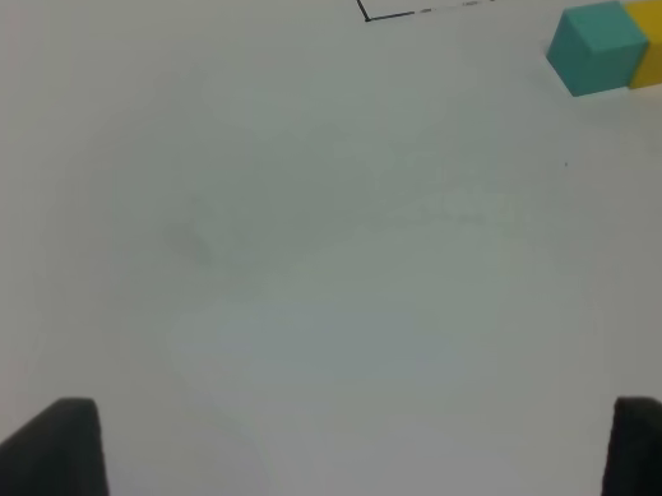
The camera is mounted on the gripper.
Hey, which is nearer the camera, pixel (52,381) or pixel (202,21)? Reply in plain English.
Pixel (52,381), by the look of it.
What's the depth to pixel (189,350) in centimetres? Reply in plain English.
Estimated at 34.7 cm.
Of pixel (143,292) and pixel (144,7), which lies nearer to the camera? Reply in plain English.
Pixel (143,292) is in front.
